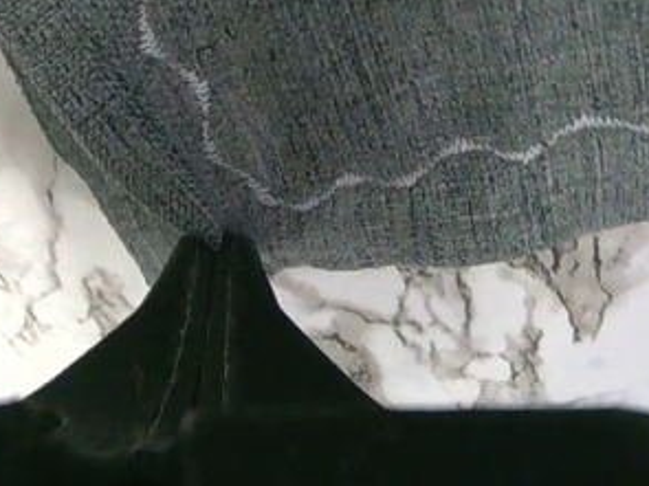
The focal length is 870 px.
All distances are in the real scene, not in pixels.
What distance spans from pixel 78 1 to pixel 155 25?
0.01m

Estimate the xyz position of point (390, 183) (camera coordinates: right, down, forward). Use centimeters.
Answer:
(1.0, -1.0, 14.2)

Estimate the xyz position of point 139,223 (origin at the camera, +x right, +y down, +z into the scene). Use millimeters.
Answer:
(-33, -4, 152)

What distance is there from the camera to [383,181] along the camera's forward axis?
141 mm

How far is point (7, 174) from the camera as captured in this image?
5.98 inches

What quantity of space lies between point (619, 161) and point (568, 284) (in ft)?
0.13

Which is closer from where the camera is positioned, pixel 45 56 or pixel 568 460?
pixel 568 460

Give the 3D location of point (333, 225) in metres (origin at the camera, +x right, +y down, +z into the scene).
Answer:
(0.001, -0.003, 0.149)

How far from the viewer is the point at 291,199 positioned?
0.14m

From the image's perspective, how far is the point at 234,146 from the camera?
0.14 metres

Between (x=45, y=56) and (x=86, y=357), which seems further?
(x=45, y=56)

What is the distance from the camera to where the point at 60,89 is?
5.03 inches

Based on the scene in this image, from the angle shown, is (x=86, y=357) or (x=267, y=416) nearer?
(x=267, y=416)

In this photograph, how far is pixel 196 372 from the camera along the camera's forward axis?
0.09 m

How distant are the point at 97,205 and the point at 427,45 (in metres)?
0.07

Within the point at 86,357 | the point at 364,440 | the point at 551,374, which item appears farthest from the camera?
the point at 551,374

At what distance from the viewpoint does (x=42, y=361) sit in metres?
0.20

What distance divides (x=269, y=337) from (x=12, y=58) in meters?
0.06

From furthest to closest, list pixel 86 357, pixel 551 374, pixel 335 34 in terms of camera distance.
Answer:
1. pixel 551 374
2. pixel 335 34
3. pixel 86 357

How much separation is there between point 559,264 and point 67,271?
96 millimetres

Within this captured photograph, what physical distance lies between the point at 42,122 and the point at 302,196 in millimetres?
45

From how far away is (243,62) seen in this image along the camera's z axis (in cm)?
12.7

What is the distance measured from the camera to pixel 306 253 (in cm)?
15.6
